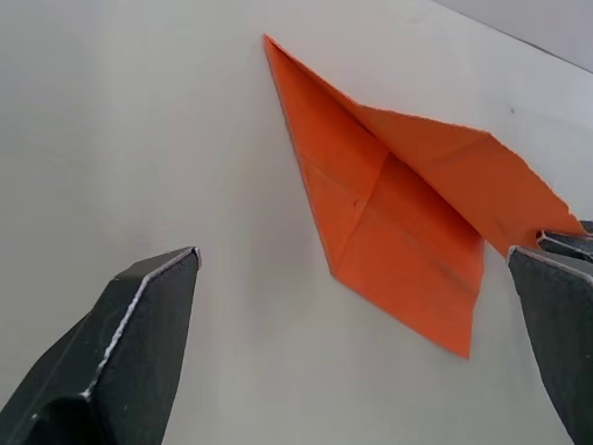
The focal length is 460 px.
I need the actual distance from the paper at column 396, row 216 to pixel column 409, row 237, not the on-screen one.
About 11 millimeters.
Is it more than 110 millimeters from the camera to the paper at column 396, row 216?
Yes.
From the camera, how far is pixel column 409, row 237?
About 203 millimeters.
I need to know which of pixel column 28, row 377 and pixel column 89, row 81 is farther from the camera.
Pixel column 89, row 81.
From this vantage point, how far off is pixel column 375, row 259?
About 189 millimeters.
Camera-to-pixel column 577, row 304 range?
About 72 millimeters.
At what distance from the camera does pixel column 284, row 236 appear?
About 172 millimeters.
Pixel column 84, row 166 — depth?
About 144 millimeters.
